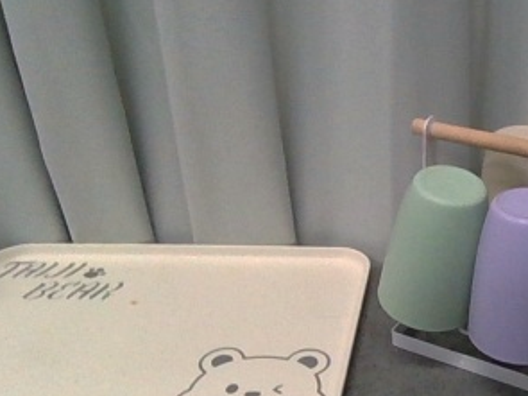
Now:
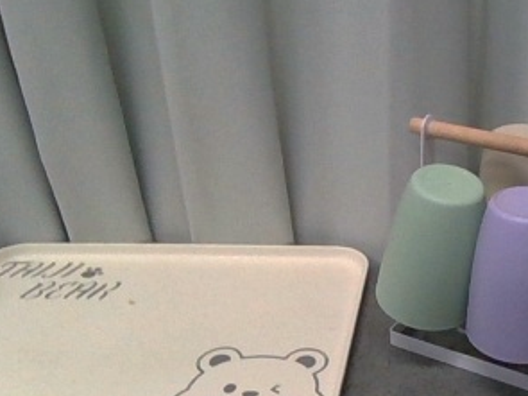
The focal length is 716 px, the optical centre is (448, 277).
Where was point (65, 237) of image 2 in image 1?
[67, 237]
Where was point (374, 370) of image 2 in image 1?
[376, 370]
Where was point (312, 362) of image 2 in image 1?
[314, 363]
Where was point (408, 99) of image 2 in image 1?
[411, 100]
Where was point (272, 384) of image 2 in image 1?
[275, 384]
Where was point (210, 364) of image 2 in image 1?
[212, 365]
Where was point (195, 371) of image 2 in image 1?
[198, 372]
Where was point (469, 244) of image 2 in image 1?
[471, 245]
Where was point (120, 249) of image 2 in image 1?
[123, 250]
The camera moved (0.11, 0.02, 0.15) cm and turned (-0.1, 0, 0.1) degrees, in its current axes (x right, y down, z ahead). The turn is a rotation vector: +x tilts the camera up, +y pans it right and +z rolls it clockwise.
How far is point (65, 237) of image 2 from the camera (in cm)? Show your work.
Match in image 1: (67, 237)
Lens distortion: small
Corrected for the turn = (67, 237) rotated by (0.1, 0, -0.1) degrees = (67, 236)
Shift in x = 67 − 65 = 2 px, too small to triangulate
Depth by eye ≈ 73.2 cm
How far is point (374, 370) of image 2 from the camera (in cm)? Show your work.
Match in image 1: (376, 370)
Lens distortion: small
Corrected for the turn = (376, 370) rotated by (0.1, 0, -0.1) degrees = (376, 369)
Shift in x = 376 − 374 = 2 px, too small to triangulate
Depth by eye ≈ 58.3 cm
